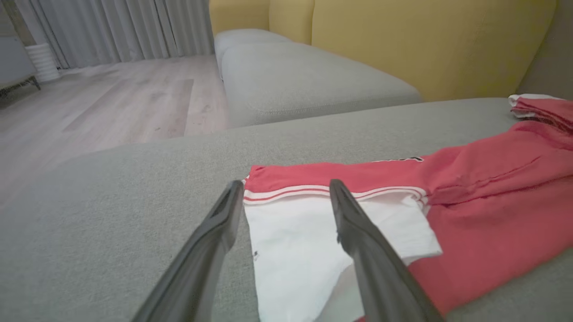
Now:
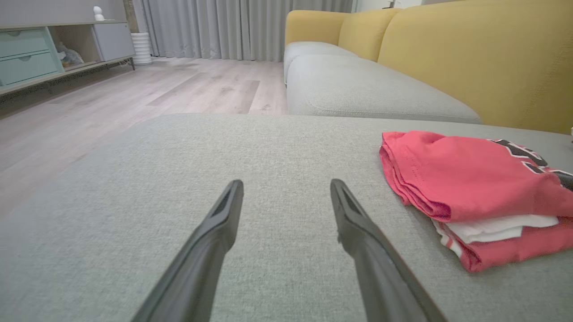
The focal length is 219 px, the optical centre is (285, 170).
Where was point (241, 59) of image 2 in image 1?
[168, 56]
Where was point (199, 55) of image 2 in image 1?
[118, 59]
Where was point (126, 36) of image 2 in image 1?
[19, 51]
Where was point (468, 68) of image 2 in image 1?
[399, 42]
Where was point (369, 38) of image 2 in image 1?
[299, 20]
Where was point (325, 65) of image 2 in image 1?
[259, 57]
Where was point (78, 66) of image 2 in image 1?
out of view
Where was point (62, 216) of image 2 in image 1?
out of view
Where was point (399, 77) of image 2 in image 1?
[336, 60]
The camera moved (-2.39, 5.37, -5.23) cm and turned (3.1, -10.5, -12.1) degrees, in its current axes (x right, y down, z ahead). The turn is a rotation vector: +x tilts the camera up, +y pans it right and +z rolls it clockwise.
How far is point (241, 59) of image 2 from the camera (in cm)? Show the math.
In image 1: (168, 56)
Lens distortion: small
With the camera's turn undone = (168, 56) rotated by (-3.1, 10.5, 12.1) degrees = (240, 62)
Shift in y = 62 − 59 = 3 px, too small to triangulate
Depth by eye ≈ 335.7 cm
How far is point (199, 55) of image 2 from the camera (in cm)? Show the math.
In image 1: (118, 59)
Lens distortion: too large to triangulate
Depth by eye ≈ 331.6 cm
